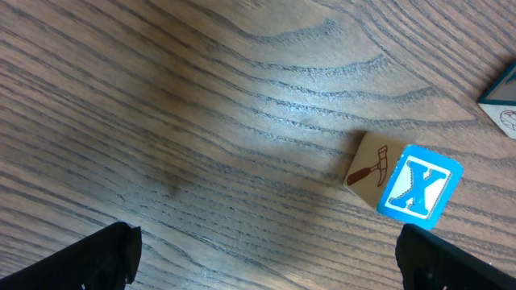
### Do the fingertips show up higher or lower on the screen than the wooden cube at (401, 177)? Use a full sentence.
In the photo, the fingertips appear lower than the wooden cube at (401, 177).

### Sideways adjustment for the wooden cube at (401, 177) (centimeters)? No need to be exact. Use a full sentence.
The off-center distance of the wooden cube at (401, 177) from the gripper centerline is 6 cm to the right.

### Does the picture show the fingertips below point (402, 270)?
No.

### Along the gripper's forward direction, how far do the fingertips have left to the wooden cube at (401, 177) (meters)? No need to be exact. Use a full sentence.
Along the tool axis, the wooden cube at (401, 177) sits beyond the tool tip by 0.02 m.

